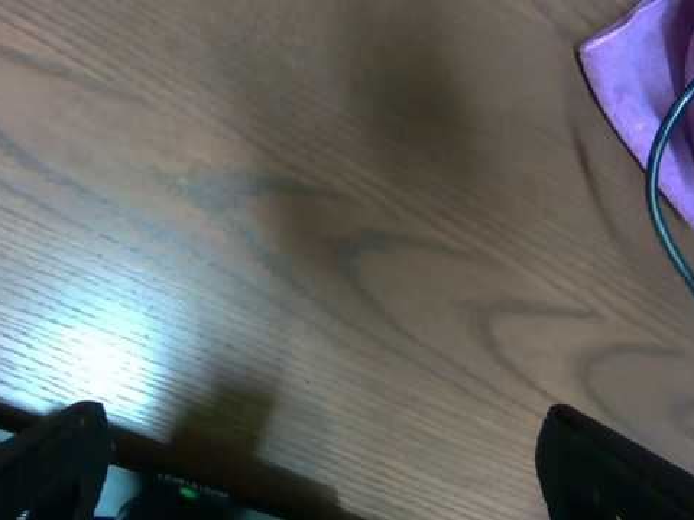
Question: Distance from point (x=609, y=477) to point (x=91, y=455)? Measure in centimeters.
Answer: ~9.1 centimeters.

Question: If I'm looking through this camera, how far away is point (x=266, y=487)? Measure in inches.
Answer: ~12.0 inches.

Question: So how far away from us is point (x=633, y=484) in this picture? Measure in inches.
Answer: ~2.7 inches.

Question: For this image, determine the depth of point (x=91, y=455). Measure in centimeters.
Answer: ~8.7 centimeters.

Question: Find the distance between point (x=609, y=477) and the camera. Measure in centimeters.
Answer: ~7.5 centimeters.

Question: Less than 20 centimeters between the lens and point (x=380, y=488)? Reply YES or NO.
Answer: NO.

